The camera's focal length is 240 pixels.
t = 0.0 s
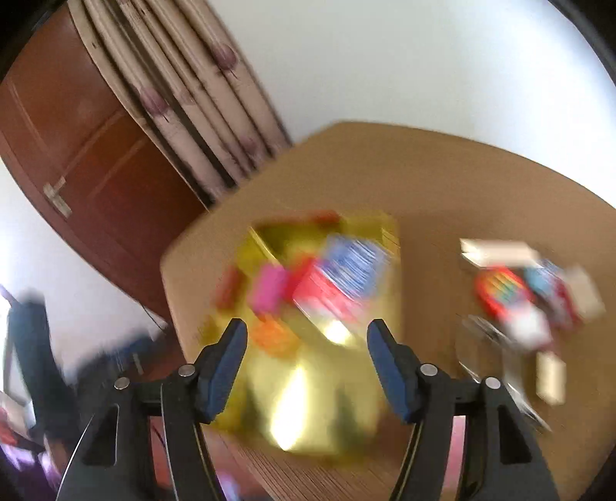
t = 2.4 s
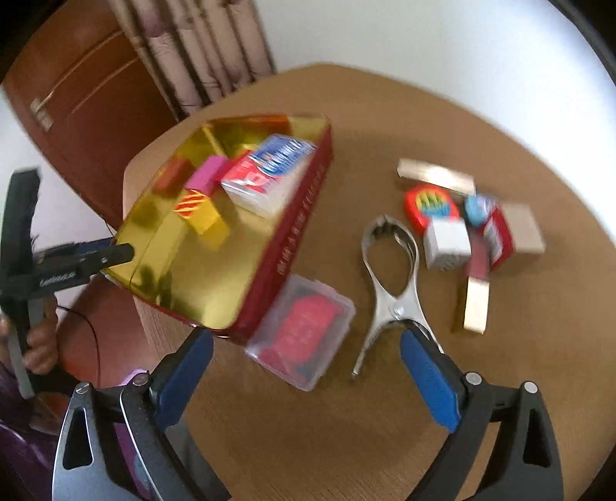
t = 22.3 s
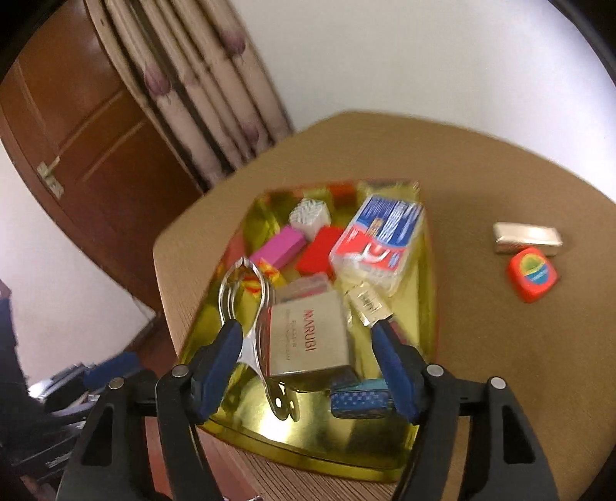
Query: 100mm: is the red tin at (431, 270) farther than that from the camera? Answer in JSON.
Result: {"answer": true}
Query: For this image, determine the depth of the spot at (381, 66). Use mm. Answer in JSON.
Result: {"answer_mm": 351}
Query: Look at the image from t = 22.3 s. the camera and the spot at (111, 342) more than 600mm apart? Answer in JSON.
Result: {"answer": true}
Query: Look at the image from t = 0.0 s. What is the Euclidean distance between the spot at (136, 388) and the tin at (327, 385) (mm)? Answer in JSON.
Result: {"answer_mm": 153}
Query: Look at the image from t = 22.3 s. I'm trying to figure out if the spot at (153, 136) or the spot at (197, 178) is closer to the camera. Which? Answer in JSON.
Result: {"answer": "spot at (153, 136)"}
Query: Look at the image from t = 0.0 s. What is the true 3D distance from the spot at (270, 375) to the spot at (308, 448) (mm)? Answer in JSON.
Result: {"answer_mm": 80}
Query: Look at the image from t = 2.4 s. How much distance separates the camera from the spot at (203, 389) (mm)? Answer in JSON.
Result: {"answer_mm": 144}
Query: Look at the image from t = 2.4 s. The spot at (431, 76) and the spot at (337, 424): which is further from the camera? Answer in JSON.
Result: {"answer": "spot at (431, 76)"}
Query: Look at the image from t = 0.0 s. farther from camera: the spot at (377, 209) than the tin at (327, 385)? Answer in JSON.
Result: {"answer": true}
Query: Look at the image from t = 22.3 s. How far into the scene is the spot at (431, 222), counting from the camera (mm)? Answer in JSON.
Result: {"answer_mm": 226}
